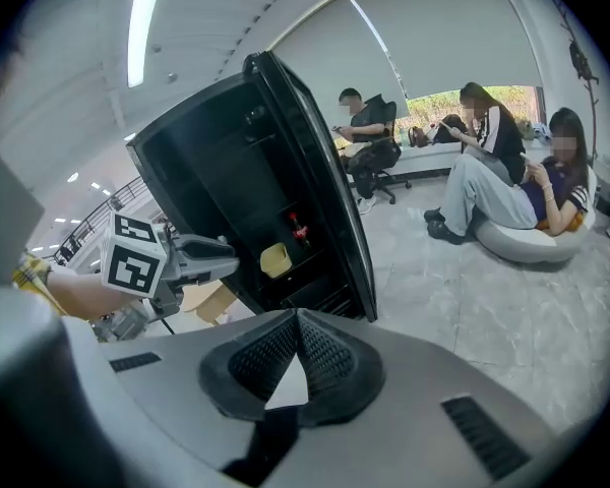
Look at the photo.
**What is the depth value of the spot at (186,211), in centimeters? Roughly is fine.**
33 centimeters.

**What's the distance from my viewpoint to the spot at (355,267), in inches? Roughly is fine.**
19 inches.

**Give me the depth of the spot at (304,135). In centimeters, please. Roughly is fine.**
29 centimeters.

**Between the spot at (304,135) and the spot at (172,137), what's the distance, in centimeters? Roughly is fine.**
33 centimeters.

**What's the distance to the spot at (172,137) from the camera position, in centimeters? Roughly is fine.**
26 centimeters.

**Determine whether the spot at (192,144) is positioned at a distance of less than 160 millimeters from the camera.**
No.

